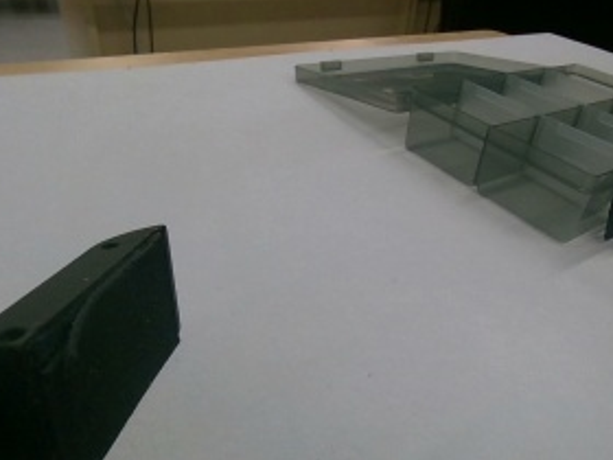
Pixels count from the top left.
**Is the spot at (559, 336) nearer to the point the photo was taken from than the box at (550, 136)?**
Yes

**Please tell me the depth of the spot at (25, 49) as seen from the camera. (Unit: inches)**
Maybe 97.9 in.

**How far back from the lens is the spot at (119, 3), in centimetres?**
The depth is 141.6 cm.

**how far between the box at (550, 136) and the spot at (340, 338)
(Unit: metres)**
~0.185 m

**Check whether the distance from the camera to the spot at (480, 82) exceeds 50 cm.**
No

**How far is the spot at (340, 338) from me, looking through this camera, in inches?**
7.0 in or so.

